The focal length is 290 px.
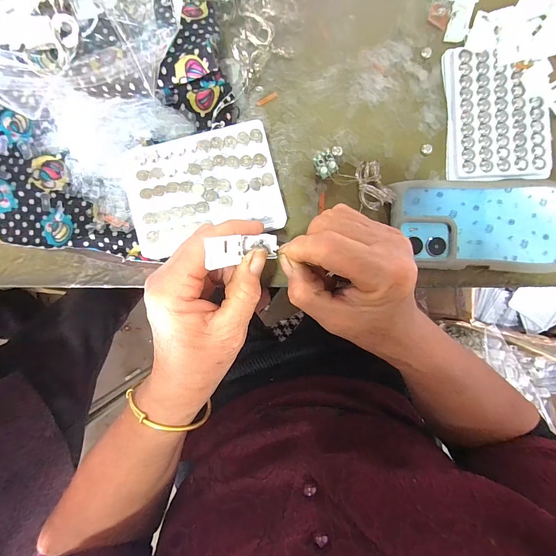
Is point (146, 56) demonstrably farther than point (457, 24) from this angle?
No

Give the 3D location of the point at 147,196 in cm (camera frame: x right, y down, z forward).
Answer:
(-11.4, -7.1, 25.4)

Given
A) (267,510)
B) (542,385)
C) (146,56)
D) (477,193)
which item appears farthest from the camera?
(542,385)

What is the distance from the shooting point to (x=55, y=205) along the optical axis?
0.286m

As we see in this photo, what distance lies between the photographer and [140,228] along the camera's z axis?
0.828ft

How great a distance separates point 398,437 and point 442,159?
26.8 cm

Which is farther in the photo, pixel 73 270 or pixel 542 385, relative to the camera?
pixel 542 385

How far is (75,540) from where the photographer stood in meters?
0.226

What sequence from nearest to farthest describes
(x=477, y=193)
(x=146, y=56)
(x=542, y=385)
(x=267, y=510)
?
(x=267, y=510), (x=146, y=56), (x=477, y=193), (x=542, y=385)

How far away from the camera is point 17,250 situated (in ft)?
0.954

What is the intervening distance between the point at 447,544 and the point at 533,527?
5.2cm

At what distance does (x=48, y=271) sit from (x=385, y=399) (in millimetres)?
393

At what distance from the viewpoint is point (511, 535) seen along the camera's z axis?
180 mm

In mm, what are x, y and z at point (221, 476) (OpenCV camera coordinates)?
(-47, 165, 243)

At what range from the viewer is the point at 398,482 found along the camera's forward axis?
0.680 feet

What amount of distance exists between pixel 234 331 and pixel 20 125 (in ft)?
0.930

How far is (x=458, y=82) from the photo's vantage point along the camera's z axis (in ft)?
0.915

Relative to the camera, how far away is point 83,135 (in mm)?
275

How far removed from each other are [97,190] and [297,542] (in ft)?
1.087

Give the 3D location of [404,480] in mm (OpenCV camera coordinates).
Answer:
(90, 144, 208)

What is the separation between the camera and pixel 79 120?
0.885 ft

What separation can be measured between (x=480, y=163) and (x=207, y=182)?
0.256 meters

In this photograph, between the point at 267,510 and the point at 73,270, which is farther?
the point at 73,270
